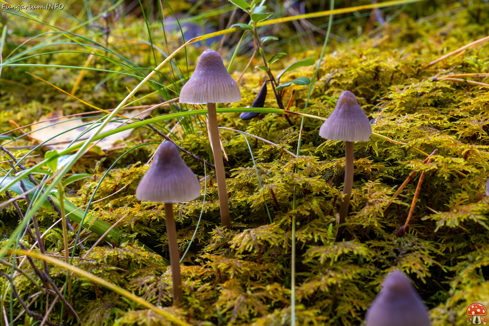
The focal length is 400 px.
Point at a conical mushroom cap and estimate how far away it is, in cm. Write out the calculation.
Position in the image: (168, 178)
Endpoints: (140, 200), (186, 164)
Size in pixels = sqrt((186 - 140)^2 + (200 - 164)^2) = 58 px
Real size: about 1.4 cm
Depth = focal length * real size / size in pixels = 400 * 1.4 / 58 = 9.7 cm
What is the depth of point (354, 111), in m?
0.108
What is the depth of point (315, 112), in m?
0.158
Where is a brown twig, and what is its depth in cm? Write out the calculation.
Position in the image: (35, 226)
Endpoints: (21, 180), (48, 271)
Size in pixels = sqrt((48 - 21)^2 + (271 - 180)^2) = 95 px
Real size: about 2.6 cm
Depth = focal length * real size / size in pixels = 400 * 2.6 / 95 = 10.9 cm
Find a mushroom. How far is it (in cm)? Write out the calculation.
Position in the image: (210, 94)
Endpoints: (207, 49), (225, 226)
Size in pixels = sqrt((225 - 207)^2 + (226 - 49)^2) = 178 px
Real size: about 5.2 cm
Depth = focal length * real size / size in pixels = 400 * 5.2 / 178 = 11.7 cm
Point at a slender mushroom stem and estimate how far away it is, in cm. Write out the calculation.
Position in the image: (218, 165)
Endpoints: (210, 103), (227, 227)
Size in pixels = sqrt((227 - 210)^2 + (227 - 103)^2) = 125 px
Real size: about 3.9 cm
Depth = focal length * real size / size in pixels = 400 * 3.9 / 125 = 12.5 cm
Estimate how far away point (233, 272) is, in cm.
10.8
